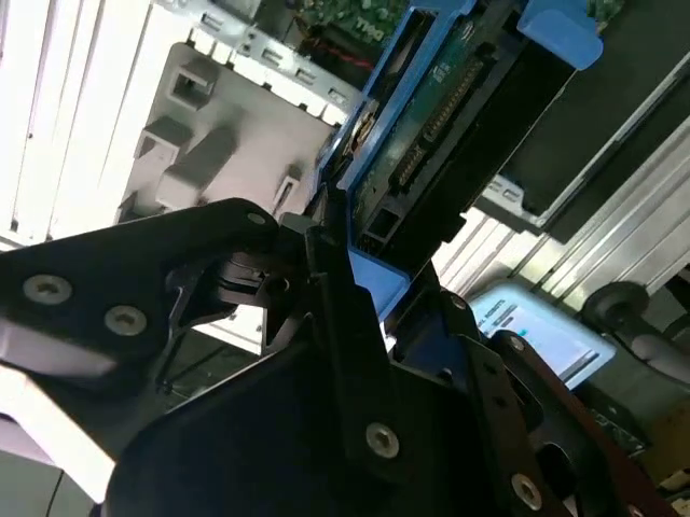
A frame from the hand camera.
(1) does the camera sit more than 0.2 meters from the surface at column 381, row 175
Reply YES or NO.
Solution: NO
(2) How long would a straight line from the surface at column 456, row 77 to the surface at column 279, row 430 be? Measure in m. Leave out the unit.
Solution: 0.095
(3) Could you tell me how far apart the surface at column 366, row 29 and the surface at column 525, row 434 really are? Measure in m. Leave out the unit.
Solution: 0.381
(4) i need the depth for the surface at column 279, row 430
Measure in m. Leave out the unit.
Solution: 0.065
(5) From the surface at column 684, row 358, how far is the surface at column 638, row 183? Measure in m. Leave out the unit.
Solution: 0.202
(6) What's the camera depth reading for the surface at column 456, row 77? Measure in m. Leave out the unit.
Solution: 0.111
(7) Please compare the surface at column 366, row 29 and the surface at column 638, row 183 and say which is nearer to the camera.
Solution: surface at column 366, row 29
(8) Camera distance of the surface at column 525, row 434? Measure in m. Leave out the unit.
Solution: 0.079
